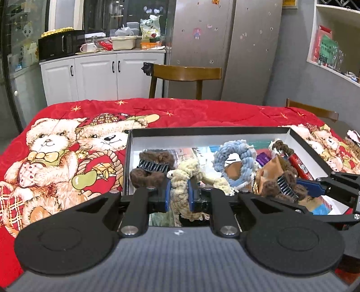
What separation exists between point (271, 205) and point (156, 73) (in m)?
0.96

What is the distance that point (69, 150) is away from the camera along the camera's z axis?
9.48 inches

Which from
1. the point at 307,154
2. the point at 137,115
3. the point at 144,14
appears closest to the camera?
the point at 307,154

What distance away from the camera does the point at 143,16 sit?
1.50 m

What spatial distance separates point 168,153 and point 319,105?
1248mm

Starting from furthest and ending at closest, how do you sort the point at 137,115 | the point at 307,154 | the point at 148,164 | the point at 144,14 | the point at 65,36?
1. the point at 144,14
2. the point at 65,36
3. the point at 137,115
4. the point at 307,154
5. the point at 148,164

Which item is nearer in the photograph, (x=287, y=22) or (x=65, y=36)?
(x=287, y=22)

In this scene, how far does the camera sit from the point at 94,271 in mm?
35

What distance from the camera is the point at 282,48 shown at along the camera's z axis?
1.13 meters

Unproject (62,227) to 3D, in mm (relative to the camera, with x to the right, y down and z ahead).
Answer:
(-49, 36, 50)

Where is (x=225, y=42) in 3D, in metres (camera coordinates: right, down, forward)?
(0.345, -0.756, 1.088)

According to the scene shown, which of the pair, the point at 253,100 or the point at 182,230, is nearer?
the point at 182,230

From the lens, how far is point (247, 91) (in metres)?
1.36

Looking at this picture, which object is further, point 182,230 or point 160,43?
point 160,43

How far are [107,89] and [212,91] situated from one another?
99.6 centimetres

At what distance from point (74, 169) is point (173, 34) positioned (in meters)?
1.14

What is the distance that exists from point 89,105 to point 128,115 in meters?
0.12

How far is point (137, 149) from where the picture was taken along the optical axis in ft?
0.80

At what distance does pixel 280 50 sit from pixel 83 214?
1.68 metres

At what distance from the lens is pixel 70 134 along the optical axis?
276 mm

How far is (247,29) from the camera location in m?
1.03

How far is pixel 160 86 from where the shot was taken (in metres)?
1.53

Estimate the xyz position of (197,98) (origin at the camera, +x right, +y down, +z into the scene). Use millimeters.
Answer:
(111, -283, 1072)
